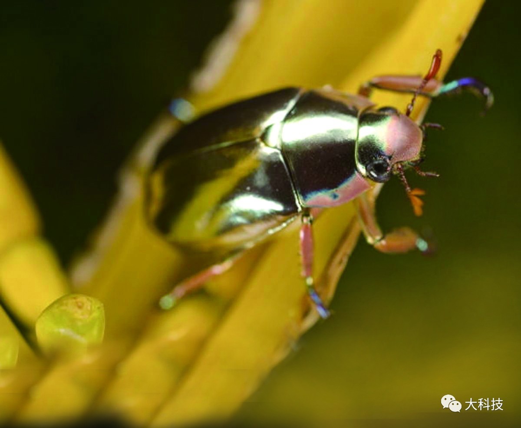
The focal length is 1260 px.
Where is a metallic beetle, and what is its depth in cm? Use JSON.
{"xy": [286, 170], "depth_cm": 11.6}
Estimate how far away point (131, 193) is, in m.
0.132
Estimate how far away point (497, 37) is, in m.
0.114
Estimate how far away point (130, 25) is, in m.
0.127
